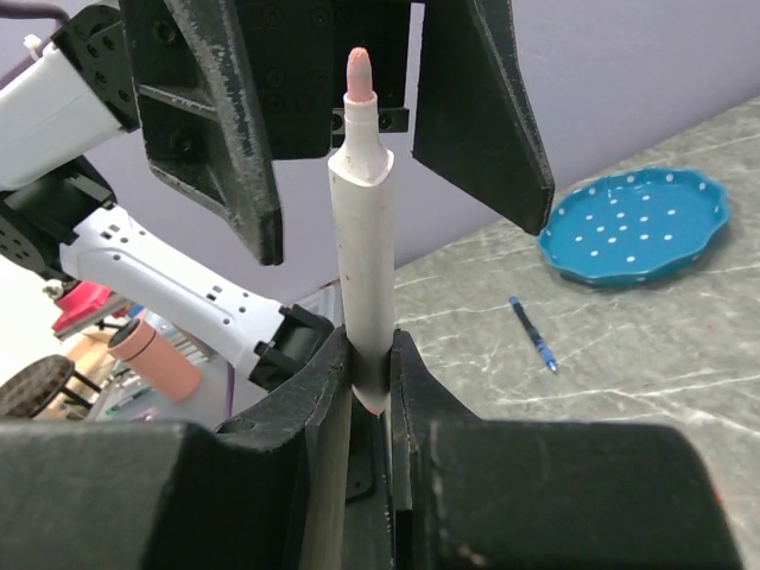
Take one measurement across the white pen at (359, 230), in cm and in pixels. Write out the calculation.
Physical span: about 1.1 cm
Edges: (336, 230), (393, 230)
Span in the image = 393 - 336 = 57 px
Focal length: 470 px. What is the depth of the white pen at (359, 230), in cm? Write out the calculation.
Depth = focal length * physical span / span in the image = 470 * 1.1 / 57 = 9.1 cm
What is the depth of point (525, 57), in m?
0.60
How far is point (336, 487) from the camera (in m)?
0.10
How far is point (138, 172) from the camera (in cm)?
65.1
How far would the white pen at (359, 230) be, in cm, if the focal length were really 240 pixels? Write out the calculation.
Depth = focal length * physical span / span in the image = 240 * 1.1 / 57 = 4.6 cm
